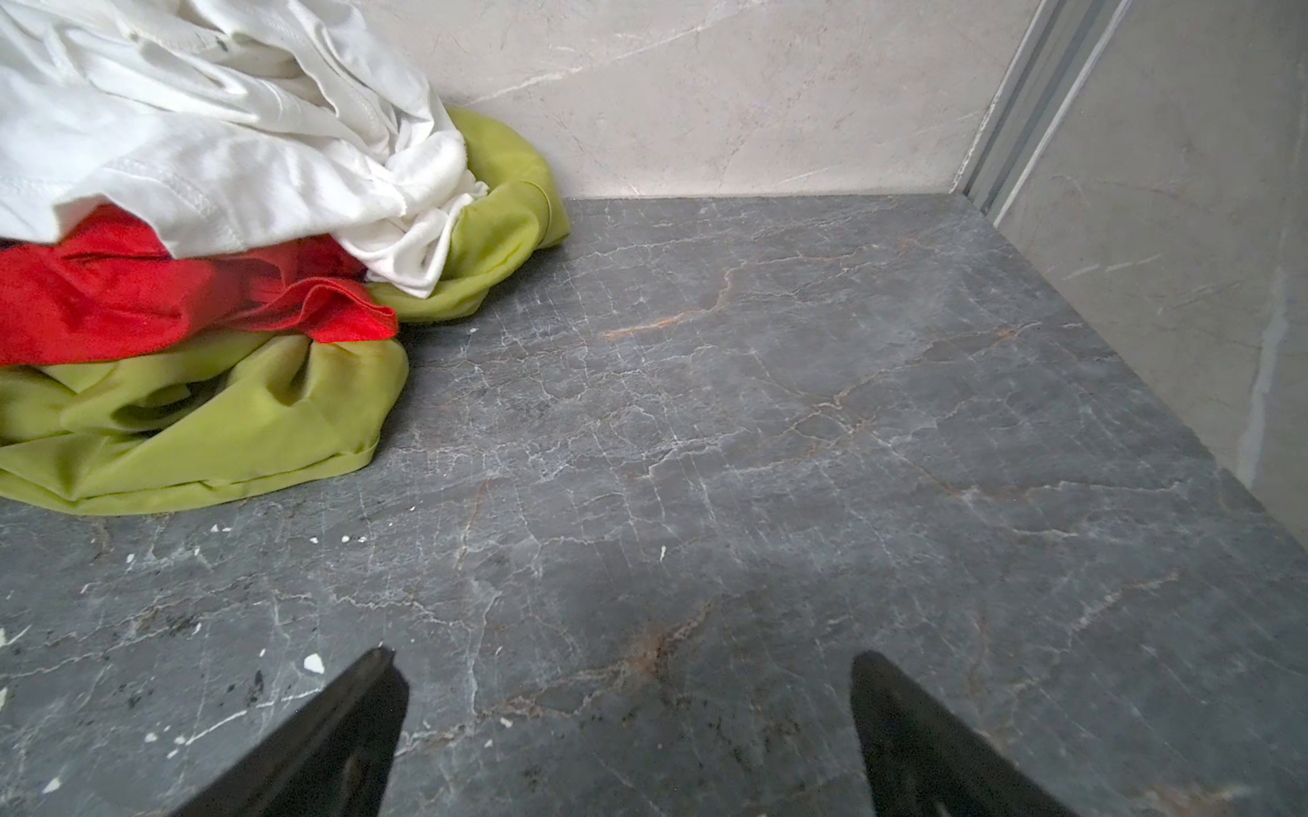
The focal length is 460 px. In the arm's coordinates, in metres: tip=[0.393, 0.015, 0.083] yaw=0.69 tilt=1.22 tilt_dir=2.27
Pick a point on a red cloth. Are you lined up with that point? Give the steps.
Red cloth: at (97, 296)
Where the gripper would land if it went straight down: (626, 741)
Gap right in the picture ≈ -0.192 m
Gap up in the picture ≈ 0.117 m
Picture right, in the arm's axes = (cos(yaw), sin(yaw)) = (cos(0.69), sin(0.69)) = (0.771, 0.637)
Picture up, in the arm's axes = (-sin(yaw), cos(yaw)) = (-0.637, 0.771)
Move = gap right × picture right + gap up × picture up = -0.192 × (0.771, 0.637) + 0.117 × (-0.637, 0.771) = (-0.223, -0.032) m
Target = tip + move = (0.393, 0.015) + (-0.223, -0.032) = (0.170, -0.017) m
Distance to move = √((-0.223)² + (-0.032)²) = 0.225 m
Lined up (within 0.02 m)? 0.225 ≥ 0.02, so no
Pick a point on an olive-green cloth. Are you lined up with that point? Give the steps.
Olive-green cloth: at (238, 415)
Where the gripper would land if it went straight down: (626, 741)
Gap right in the picture ≈ -0.156 m
Gap up in the picture ≈ 0.099 m
Picture right, in the arm's axes = (cos(yaw), sin(yaw)) = (cos(0.69), sin(0.69)) = (0.771, 0.637)
Picture up, in the arm's axes = (-sin(yaw), cos(yaw)) = (-0.637, 0.771)
Move = gap right × picture right + gap up × picture up = -0.156 × (0.771, 0.637) + 0.099 × (-0.637, 0.771) = (-0.183, -0.023) m
Target = tip + move = (0.393, 0.015) + (-0.183, -0.023) = (0.210, -0.008) m
Distance to move = √((-0.183)² + (-0.023)²) = 0.184 m
Lined up (within 0.02 m)? 0.184 ≥ 0.02, so no
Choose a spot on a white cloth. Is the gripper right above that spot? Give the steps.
White cloth: at (234, 117)
Where the gripper would land if it went straight down: (626, 741)
Gap right in the picture ≈ -0.162 m
Gap up in the picture ≈ 0.191 m
Picture right, in the arm's axes = (cos(yaw), sin(yaw)) = (cos(0.69), sin(0.69)) = (0.771, 0.637)
Picture up, in the arm's axes = (-sin(yaw), cos(yaw)) = (-0.637, 0.771)
Move = gap right × picture right + gap up × picture up = -0.162 × (0.771, 0.637) + 0.191 × (-0.637, 0.771) = (-0.247, 0.044) m
Target = tip + move = (0.393, 0.015) + (-0.247, 0.044) = (0.146, 0.059) m
Distance to move = √((-0.247)² + 0.044²) = 0.251 m
Lined up (within 0.02 m)? 0.251 ≥ 0.02, so no
